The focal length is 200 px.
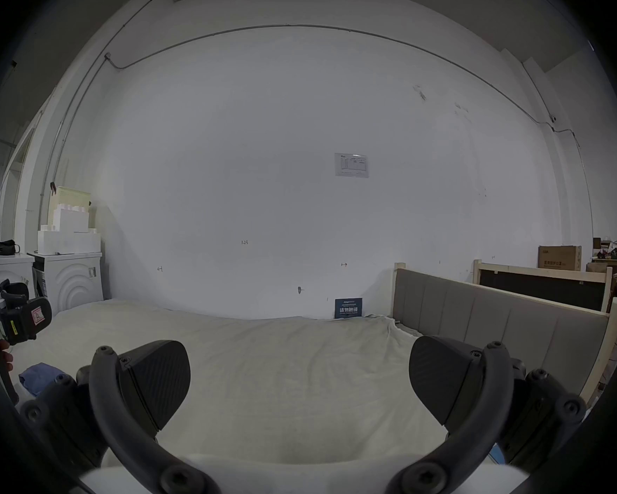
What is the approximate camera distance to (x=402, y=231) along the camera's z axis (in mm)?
1236

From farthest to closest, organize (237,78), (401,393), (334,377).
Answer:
(237,78)
(334,377)
(401,393)

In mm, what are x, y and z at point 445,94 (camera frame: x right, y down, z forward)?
(1375, -1495, 1266)

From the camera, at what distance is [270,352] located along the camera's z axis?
73.3 cm

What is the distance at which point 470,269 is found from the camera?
1278mm

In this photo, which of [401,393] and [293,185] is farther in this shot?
[293,185]

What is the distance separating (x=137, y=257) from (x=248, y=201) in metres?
0.977

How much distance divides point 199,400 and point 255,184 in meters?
1.138

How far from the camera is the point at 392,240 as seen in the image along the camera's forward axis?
4.040 feet

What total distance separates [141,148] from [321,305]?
6.124ft

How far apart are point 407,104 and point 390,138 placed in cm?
45.5

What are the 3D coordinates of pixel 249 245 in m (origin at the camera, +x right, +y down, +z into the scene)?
(-0.360, -0.005, 1.179)

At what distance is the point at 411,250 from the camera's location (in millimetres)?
1241

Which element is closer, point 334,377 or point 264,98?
point 334,377

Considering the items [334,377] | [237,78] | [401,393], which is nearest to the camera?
[401,393]

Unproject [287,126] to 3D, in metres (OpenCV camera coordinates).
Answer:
(-0.138, -0.816, 1.184)

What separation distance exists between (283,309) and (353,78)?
1.831 metres

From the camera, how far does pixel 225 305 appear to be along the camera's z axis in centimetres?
116.7

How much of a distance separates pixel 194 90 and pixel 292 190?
1273 mm

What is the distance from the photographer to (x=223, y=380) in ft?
1.706

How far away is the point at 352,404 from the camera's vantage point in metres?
0.438

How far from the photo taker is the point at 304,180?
1.196m
